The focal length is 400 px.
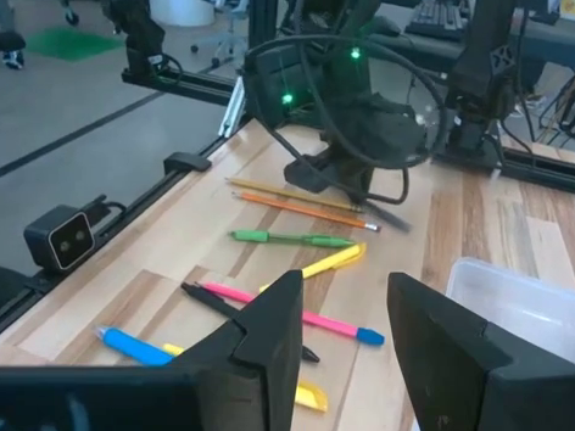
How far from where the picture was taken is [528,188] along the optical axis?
23.33 inches

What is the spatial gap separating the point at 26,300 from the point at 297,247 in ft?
0.84

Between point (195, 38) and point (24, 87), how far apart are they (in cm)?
143.4

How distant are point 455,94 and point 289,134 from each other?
0.27 m

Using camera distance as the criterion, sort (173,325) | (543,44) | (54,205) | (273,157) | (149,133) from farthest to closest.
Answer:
(149,133) > (54,205) > (543,44) > (273,157) > (173,325)

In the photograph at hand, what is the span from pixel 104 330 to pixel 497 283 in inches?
14.39

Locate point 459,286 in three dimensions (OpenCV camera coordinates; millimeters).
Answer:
(177, 73, 396)

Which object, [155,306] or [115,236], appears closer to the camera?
[155,306]

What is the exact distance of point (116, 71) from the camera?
3183 millimetres

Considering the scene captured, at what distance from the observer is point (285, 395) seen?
0.08 m

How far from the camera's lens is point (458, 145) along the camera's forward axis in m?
0.62

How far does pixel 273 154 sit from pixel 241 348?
1.814ft

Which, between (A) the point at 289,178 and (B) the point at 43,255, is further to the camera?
(A) the point at 289,178

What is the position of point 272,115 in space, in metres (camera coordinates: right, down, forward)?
(-0.014, -0.094, 0.374)

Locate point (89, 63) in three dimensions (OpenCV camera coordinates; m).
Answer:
(-1.590, -1.222, 3.272)

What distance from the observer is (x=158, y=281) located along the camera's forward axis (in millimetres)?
383

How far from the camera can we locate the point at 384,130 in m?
0.41

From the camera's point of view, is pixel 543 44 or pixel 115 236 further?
pixel 543 44

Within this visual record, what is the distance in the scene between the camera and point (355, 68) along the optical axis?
1.267 ft

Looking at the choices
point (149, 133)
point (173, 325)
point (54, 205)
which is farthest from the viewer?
point (149, 133)

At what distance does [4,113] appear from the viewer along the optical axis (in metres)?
2.46

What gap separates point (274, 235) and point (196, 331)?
0.14m

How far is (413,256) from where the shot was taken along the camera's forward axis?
0.44m
